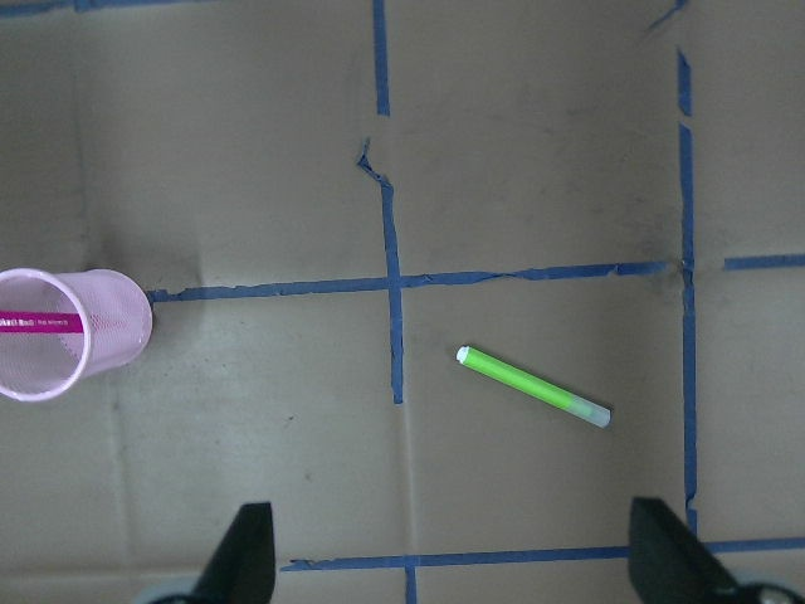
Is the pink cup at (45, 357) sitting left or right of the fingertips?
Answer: left
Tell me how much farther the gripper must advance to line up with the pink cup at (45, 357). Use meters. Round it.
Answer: 0.30 meters
